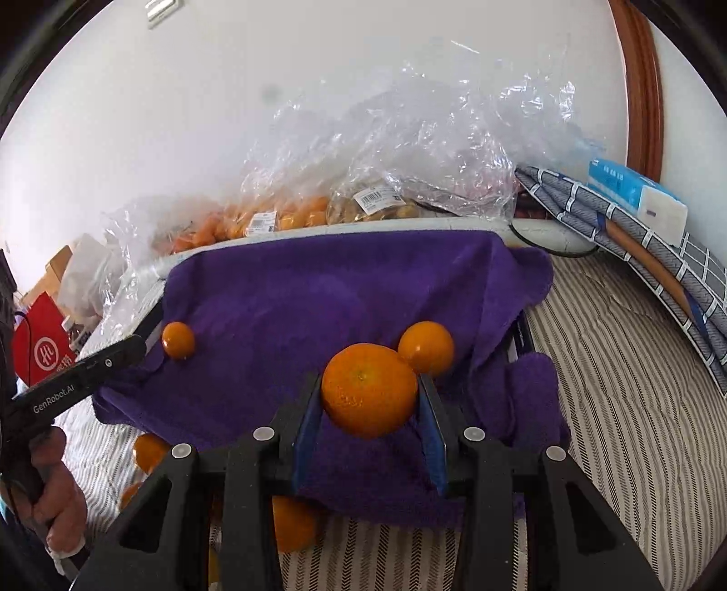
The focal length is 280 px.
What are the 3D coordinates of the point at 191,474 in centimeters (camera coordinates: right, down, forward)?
(-4.9, 4.6, 5.6)

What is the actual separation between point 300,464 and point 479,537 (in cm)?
5.4

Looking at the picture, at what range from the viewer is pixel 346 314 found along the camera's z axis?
208 mm

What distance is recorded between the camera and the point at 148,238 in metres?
0.30

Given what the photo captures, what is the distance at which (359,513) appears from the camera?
0.10m

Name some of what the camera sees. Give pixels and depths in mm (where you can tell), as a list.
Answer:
- purple towel (318, 291): 238 mm
- large orange (369, 390): 102 mm
- striped bed (627, 387)

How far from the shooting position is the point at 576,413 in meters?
0.12

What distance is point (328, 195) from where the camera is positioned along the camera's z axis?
0.34m

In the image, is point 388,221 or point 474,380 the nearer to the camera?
point 474,380

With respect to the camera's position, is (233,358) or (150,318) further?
(150,318)

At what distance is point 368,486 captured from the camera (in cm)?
11.7

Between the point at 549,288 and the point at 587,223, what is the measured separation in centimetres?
9.0

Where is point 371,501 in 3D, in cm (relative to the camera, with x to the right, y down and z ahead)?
(0.1, 7.3, 8.9)

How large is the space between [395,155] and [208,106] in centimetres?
33.2

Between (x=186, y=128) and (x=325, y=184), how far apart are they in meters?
0.30

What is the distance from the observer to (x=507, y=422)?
0.401 feet

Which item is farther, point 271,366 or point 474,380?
point 271,366

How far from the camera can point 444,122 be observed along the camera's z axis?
0.25 metres
